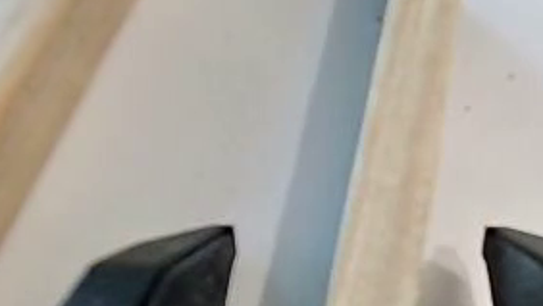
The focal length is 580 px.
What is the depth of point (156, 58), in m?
0.10
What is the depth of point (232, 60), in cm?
10.7
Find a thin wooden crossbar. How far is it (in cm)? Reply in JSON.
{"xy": [420, 25], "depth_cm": 9.7}
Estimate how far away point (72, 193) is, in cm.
9.4
